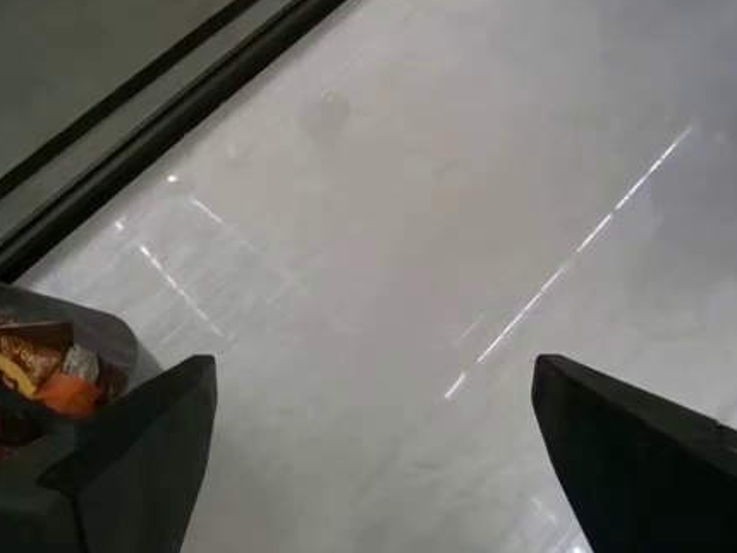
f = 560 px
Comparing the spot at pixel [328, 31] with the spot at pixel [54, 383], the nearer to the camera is the spot at pixel [54, 383].
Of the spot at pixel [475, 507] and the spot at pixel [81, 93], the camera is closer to the spot at pixel [475, 507].
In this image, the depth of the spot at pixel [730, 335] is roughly 12 inches.
